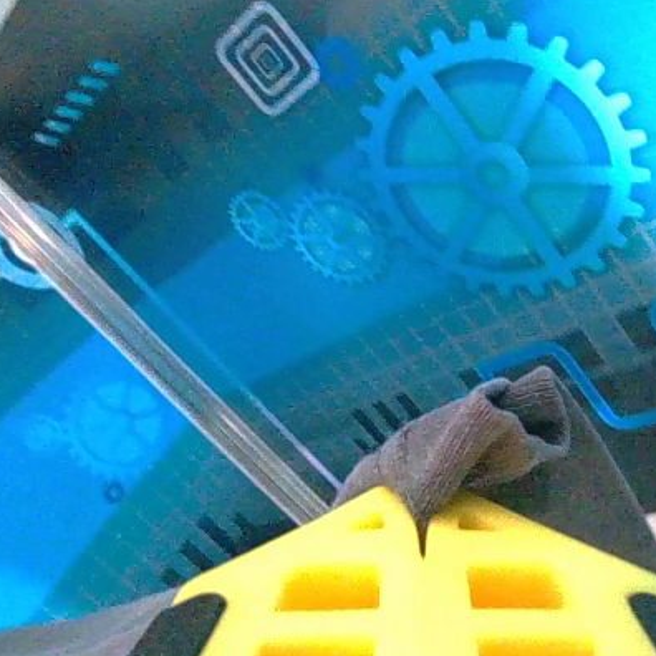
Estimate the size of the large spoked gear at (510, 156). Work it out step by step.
Real size ≈ 26.6 cm
Endpoints: (402, 62), (611, 245)
Size in the image = √((611 - 402)² + (245 - 62)²) = 278 px
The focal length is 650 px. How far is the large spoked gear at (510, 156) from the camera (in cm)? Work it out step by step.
Distance = focal length × real size / size in the image = 650 × 26.6 / 278 = 62.2 cm
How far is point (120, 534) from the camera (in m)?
0.860
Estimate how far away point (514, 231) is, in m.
0.662
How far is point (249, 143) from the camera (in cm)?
70.6
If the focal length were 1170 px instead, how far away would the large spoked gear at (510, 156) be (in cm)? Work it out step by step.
Distance = focal length × real size / size in the image = 1170 × 26.6 / 278 = 111.9 cm
